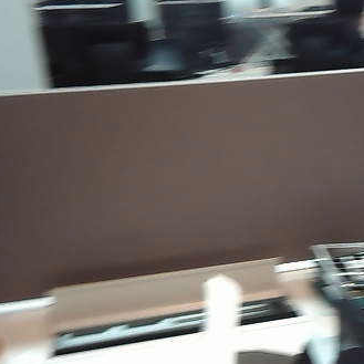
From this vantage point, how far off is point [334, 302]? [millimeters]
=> 608 millimeters.
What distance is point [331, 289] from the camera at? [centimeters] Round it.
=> 62 centimeters.
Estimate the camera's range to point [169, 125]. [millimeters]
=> 751 millimeters.
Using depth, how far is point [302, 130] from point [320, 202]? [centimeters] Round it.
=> 13 centimeters.
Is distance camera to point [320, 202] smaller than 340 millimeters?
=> Nope.
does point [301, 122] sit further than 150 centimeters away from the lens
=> Nope.
